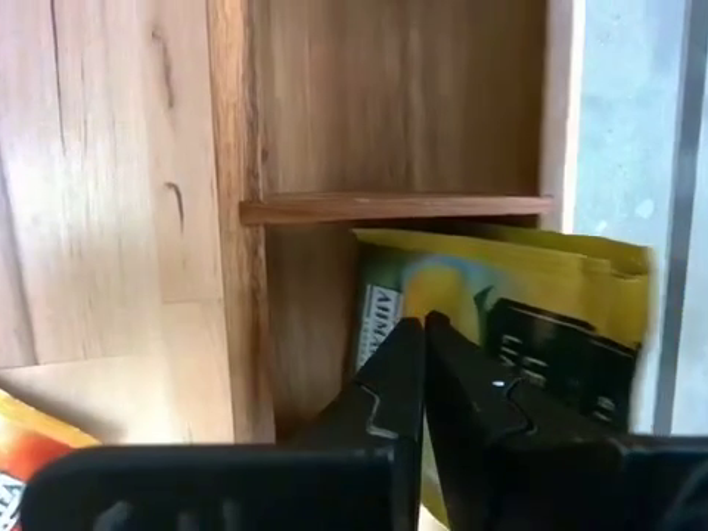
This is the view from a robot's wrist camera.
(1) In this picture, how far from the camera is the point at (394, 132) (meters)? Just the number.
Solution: 0.144
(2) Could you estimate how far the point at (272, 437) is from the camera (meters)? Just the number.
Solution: 0.153
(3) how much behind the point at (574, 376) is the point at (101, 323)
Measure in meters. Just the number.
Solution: 0.047
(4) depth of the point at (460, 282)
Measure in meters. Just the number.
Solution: 0.113
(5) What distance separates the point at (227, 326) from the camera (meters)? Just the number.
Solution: 0.144
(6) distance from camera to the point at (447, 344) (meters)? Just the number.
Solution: 0.088
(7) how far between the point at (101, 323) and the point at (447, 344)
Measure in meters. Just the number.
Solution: 0.097
